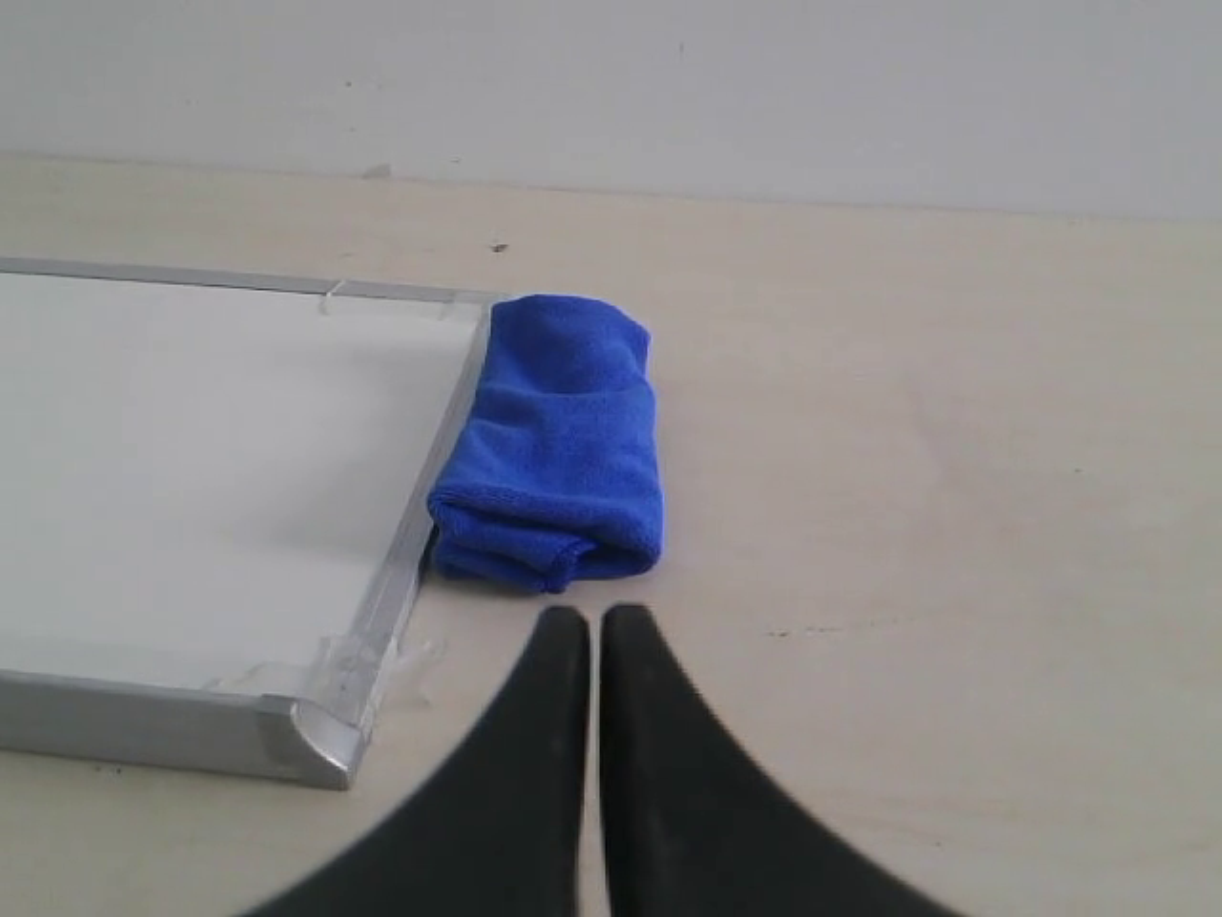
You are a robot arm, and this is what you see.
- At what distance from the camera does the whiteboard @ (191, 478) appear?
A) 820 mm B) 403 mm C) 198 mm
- B
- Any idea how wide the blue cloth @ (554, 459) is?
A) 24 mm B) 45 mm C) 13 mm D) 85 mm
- D
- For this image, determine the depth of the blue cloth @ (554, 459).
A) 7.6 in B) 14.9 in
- B
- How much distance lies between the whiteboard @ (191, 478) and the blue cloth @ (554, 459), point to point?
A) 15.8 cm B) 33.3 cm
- A
